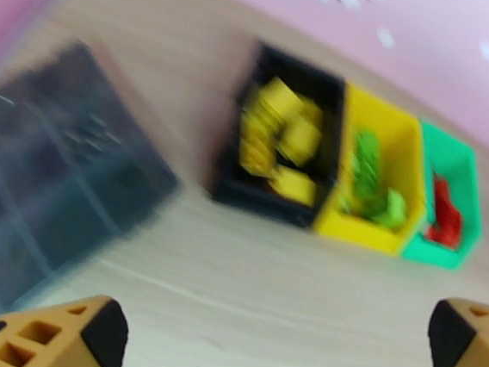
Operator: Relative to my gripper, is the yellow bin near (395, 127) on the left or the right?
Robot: Right
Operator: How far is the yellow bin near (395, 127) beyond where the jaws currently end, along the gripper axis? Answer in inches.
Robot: 14.9 in
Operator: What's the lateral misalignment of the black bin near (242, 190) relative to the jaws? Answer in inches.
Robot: Left by 1.3 in
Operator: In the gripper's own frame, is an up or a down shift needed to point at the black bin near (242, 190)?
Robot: Down
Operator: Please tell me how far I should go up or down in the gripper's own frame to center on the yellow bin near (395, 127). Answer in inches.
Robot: Down by 4.4 in
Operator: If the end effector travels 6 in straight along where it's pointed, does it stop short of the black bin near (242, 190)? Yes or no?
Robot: Yes
